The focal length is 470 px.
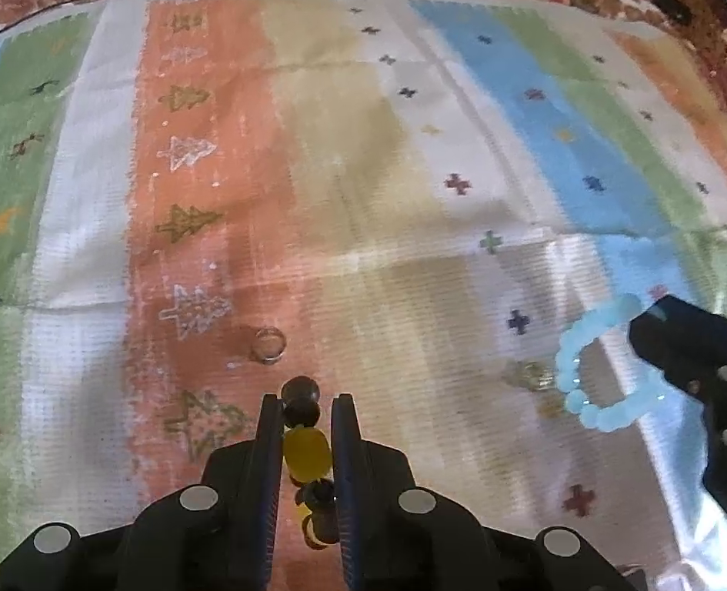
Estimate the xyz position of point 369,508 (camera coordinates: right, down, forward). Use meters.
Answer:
(0.002, 0.037, 0.077)

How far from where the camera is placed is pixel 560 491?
23.4 centimetres

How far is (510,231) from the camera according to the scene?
316 millimetres

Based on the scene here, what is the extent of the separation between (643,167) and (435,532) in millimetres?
463

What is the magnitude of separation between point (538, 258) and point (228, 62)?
1.023 ft

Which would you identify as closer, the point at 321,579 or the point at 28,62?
the point at 321,579

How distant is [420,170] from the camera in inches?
13.21

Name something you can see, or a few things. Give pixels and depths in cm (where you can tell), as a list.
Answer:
- striped patterned cloth (360, 158): 33.4 cm
- pale blue translucent beaded bracelet (597, 366)
- small metal ring (270, 343)

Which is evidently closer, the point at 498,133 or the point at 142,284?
the point at 142,284

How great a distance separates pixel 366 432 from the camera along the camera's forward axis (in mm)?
238

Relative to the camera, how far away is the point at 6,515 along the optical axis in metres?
0.17

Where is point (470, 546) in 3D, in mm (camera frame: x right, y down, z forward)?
(18, 39, 66)

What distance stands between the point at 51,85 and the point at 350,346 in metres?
0.37

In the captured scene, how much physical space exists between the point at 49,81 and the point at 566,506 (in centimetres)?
53.1

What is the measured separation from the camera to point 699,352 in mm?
127

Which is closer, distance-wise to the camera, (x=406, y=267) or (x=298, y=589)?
(x=298, y=589)

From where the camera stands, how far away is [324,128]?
1.140 feet

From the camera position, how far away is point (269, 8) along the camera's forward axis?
448mm
